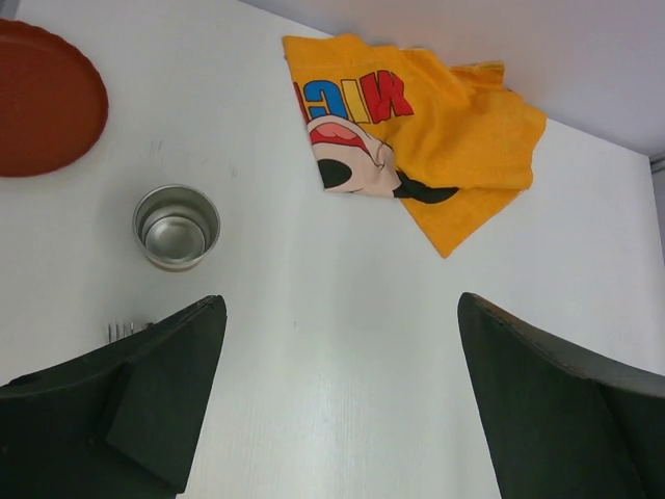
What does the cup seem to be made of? The cup seems to be made of metal.
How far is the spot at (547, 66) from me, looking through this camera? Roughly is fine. The spot at (547, 66) sits about 64 centimetres away.
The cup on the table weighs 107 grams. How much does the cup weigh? 107 grams
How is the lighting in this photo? Fairly even, with soft shadows.
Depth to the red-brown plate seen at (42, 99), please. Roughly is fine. Close to 43 centimetres.
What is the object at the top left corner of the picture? It is a reddish-brown plate.
